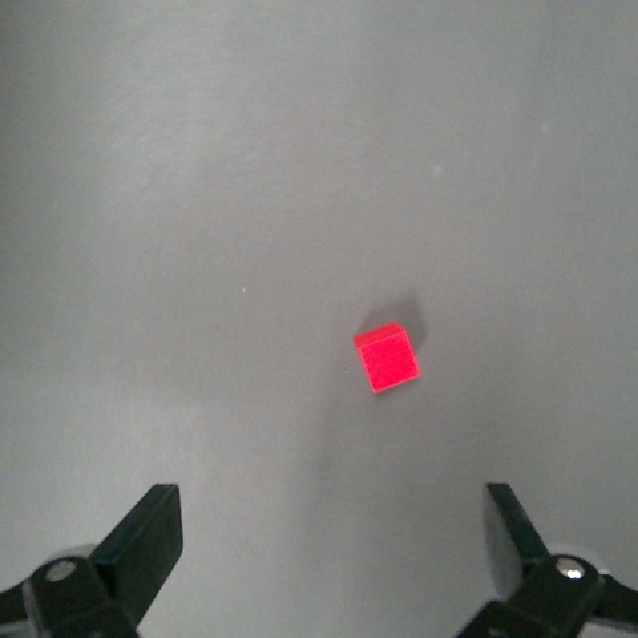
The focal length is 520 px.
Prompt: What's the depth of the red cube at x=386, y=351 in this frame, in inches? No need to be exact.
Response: Around 14 in.

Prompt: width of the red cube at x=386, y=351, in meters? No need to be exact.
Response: Looks like 0.04 m.

